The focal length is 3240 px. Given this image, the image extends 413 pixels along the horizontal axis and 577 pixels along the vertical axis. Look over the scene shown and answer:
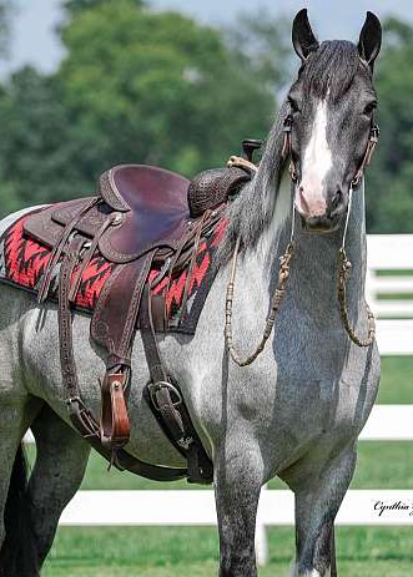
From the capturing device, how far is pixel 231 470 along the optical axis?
37.0 ft

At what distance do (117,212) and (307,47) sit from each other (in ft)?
7.52

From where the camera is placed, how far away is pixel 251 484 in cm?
1123

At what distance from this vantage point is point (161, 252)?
12.3m

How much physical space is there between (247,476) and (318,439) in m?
0.30

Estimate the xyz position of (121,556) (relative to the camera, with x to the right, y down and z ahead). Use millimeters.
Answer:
(-516, 1633, 19681)

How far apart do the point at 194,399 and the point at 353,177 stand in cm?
146

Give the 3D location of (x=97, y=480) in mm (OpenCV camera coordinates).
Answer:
(-858, 1519, 25572)

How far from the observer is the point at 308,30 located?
1082 cm

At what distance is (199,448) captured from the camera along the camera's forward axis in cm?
1201

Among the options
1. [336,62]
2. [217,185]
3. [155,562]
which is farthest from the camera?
[155,562]

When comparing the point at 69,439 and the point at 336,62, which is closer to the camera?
the point at 336,62

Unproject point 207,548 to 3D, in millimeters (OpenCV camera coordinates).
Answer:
(8, 1617, 20048)

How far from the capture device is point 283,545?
809 inches

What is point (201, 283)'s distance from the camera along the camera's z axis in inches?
462

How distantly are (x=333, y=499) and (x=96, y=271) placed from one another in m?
1.47

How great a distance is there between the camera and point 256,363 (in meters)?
11.2

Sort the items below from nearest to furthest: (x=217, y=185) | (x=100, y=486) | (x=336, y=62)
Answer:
(x=336, y=62) < (x=217, y=185) < (x=100, y=486)

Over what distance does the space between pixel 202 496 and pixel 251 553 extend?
275 inches

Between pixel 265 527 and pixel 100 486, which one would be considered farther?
pixel 100 486

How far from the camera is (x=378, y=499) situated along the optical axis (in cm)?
1805

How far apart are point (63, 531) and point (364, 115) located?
1161 cm

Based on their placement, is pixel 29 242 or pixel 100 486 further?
pixel 100 486
